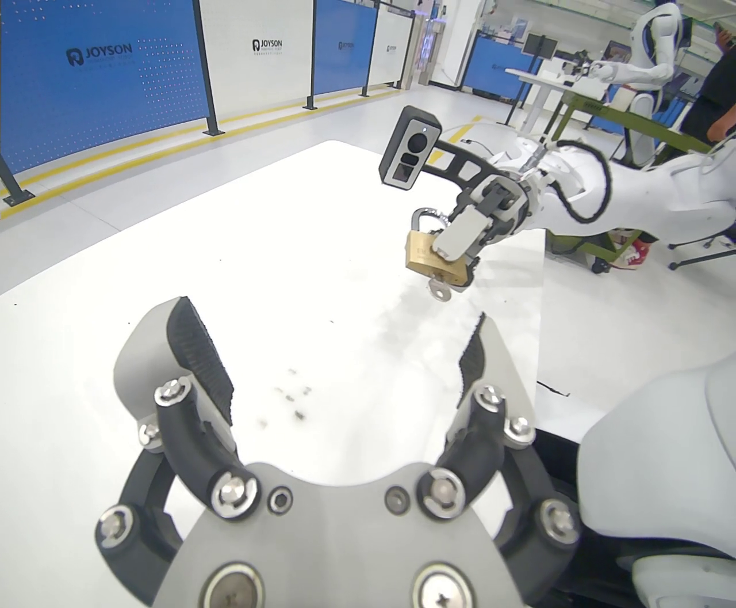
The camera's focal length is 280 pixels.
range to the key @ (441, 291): 20.7 cm
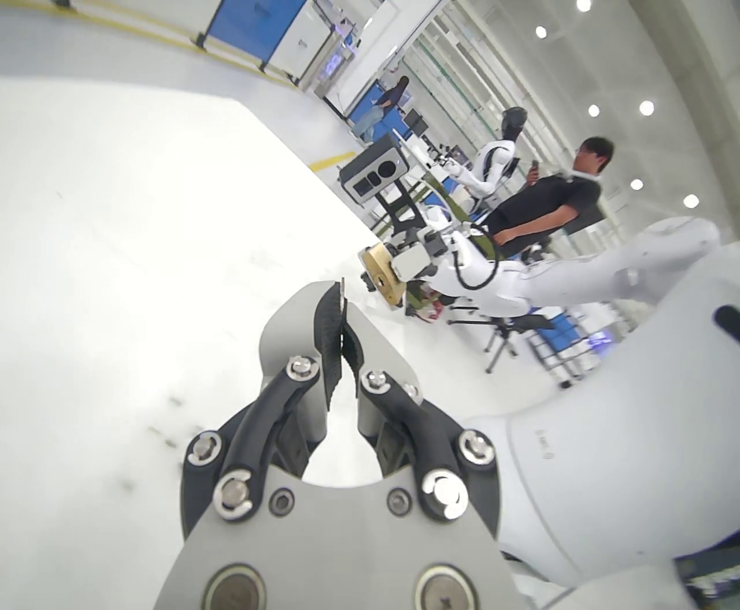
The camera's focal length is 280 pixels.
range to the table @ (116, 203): 25.3 cm
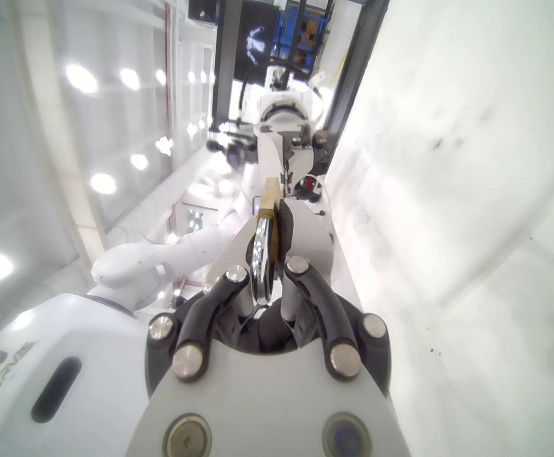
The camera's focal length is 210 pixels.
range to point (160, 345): 6.6 cm
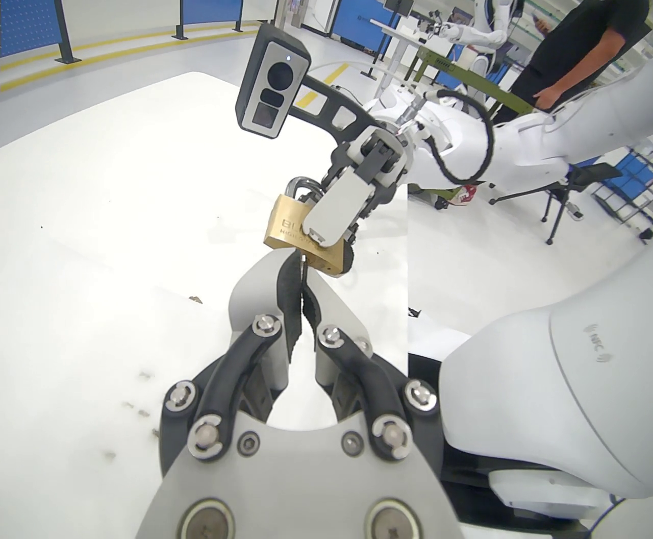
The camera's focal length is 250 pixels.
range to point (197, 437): 5.6 cm
